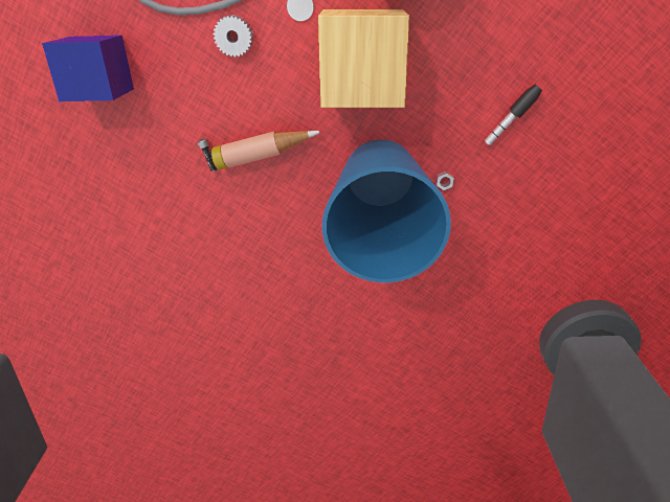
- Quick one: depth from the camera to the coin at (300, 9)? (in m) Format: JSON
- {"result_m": 0.371}
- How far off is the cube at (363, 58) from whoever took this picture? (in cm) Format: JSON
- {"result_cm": 33.3}
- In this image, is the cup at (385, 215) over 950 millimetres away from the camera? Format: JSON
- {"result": false}
